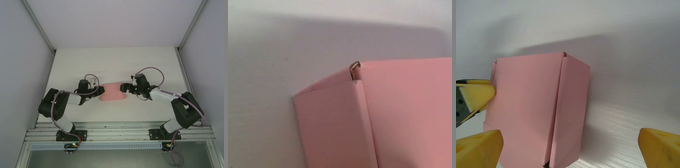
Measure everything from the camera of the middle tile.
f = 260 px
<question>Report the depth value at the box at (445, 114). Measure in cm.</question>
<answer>11.0 cm.</answer>
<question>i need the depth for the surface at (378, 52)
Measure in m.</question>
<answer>0.159 m.</answer>
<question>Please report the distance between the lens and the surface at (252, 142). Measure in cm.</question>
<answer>9.8 cm.</answer>
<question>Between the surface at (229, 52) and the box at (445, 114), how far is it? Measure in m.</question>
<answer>0.090 m.</answer>
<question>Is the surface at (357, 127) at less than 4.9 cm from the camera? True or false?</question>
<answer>False.</answer>
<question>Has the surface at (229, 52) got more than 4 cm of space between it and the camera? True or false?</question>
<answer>True.</answer>
